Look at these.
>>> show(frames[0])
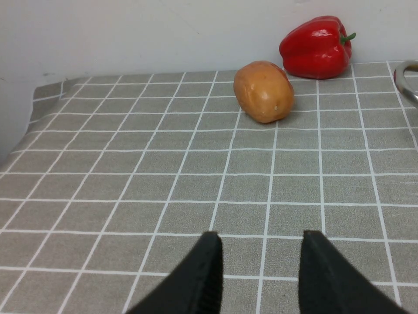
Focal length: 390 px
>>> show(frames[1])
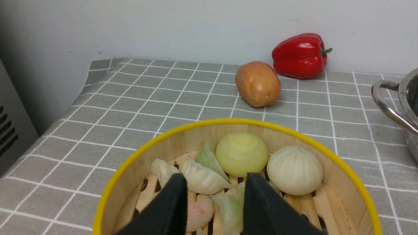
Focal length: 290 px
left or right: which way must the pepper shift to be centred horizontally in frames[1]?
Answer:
left
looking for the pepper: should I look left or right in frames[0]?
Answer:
right
